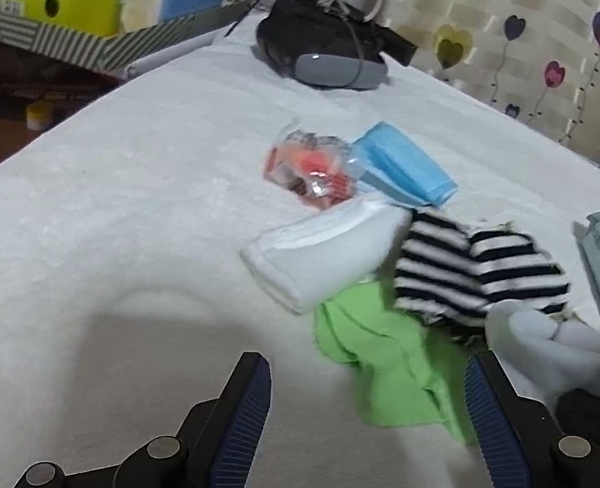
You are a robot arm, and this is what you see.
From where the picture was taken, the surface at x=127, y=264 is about 0.213 m away.
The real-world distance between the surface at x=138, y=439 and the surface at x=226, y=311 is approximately 0.077 m.
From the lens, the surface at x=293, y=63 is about 0.409 m away.
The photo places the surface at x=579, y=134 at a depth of 0.693 m.
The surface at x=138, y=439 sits 0.152 m from the camera.
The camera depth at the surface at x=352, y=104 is 0.424 m.
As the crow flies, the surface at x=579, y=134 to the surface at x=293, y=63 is 0.603 m.
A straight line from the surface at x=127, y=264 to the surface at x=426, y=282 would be 0.151 m long.
